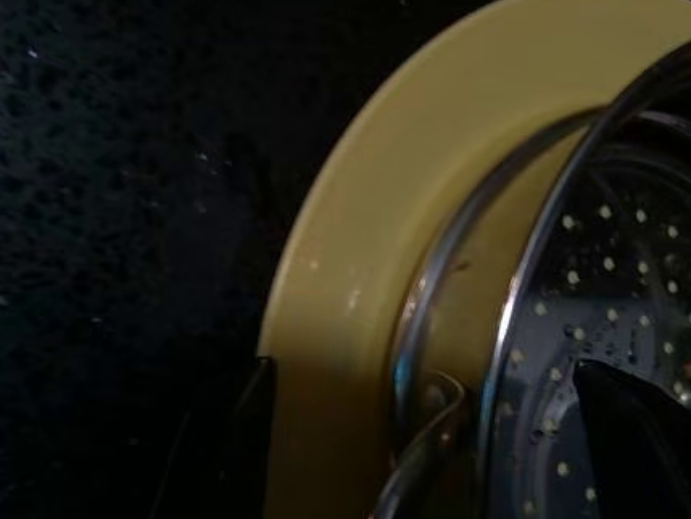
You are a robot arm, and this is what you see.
Q: i need the depth for the yellow plate seen at (343,274)
(Unit: cm) No need to be exact. Leave out the unit.
A: 13
Q: Any idea how far the yellow plate seen at (343,274) is from the spot at pixel (485,21)? (Unit: cm) No need to be exact. Leave out the unit.
A: 7
Q: please estimate depth for the spot at pixel (614,334)
(Unit: cm) No need to be exact. Leave out the unit.
A: 16
Q: In terms of distance to the camera, which is greater: the spot at pixel (686,273) or the spot at pixel (285,218)?
A: spot at pixel (686,273)
